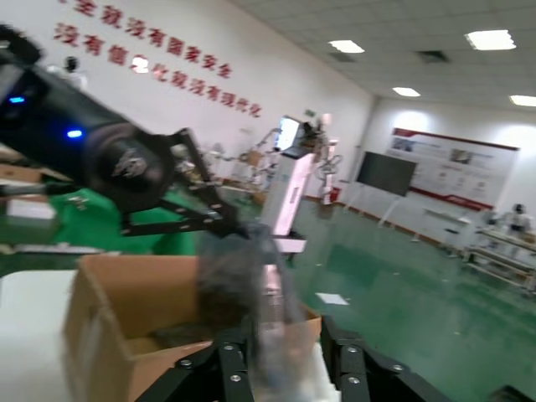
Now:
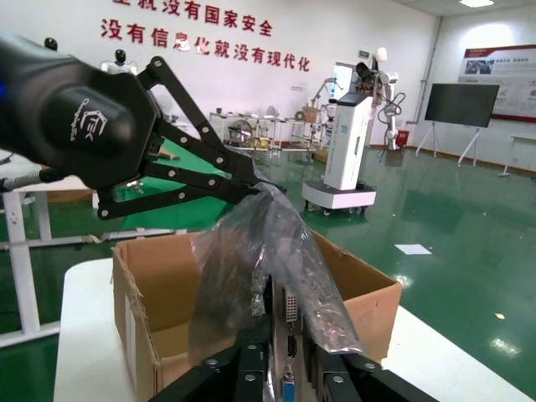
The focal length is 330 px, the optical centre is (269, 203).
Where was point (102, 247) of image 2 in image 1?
[10, 259]
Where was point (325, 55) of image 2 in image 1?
[276, 106]
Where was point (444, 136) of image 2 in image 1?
[369, 198]
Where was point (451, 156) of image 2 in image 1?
[374, 217]
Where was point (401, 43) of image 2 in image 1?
[343, 110]
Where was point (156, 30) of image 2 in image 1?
[115, 47]
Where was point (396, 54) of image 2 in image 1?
[337, 119]
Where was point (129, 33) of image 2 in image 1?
[85, 43]
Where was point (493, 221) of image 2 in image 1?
[402, 281]
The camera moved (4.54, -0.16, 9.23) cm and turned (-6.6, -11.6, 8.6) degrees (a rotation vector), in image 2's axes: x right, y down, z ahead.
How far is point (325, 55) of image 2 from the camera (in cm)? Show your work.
Same point in image 1: (276, 106)
Lens distortion: small
Without the rotation = (276, 106) rotated by (6.6, 11.6, -8.6) degrees = (327, 55)
Parallax in x = 327 − 325 = 2 px, too small to triangulate
Depth ≈ 669.2 cm
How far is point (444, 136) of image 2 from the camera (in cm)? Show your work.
Same point in image 1: (369, 198)
Lens distortion: small
Without the rotation = (369, 198) rotated by (6.6, 11.6, -8.6) degrees = (444, 136)
Parallax in x = 444 − 444 = 0 px, too small to triangulate
Depth ≈ 665.0 cm
